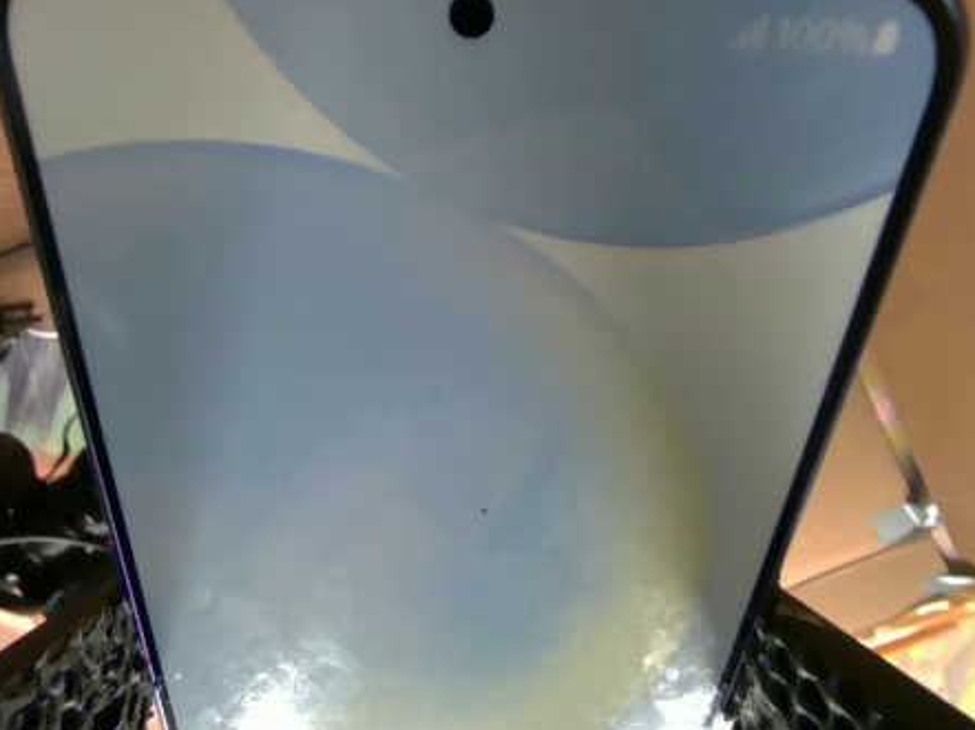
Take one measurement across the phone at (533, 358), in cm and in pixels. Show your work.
Actual size ≈ 7.9 cm
Edge pixels: (69, 358), (856, 358)
Apparent size = 856 - 69 = 787 px
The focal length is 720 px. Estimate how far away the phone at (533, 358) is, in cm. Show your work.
Depth = focal length × actual size / apparent size = 720 × 7.9 / 787 = 7.2 cm
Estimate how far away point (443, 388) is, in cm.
7.3
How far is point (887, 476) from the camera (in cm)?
96.6
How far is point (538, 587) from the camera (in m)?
0.084
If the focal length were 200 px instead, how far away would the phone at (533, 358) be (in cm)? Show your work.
Depth = focal length × actual size / apparent size = 200 × 7.9 / 787 = 2.0 cm
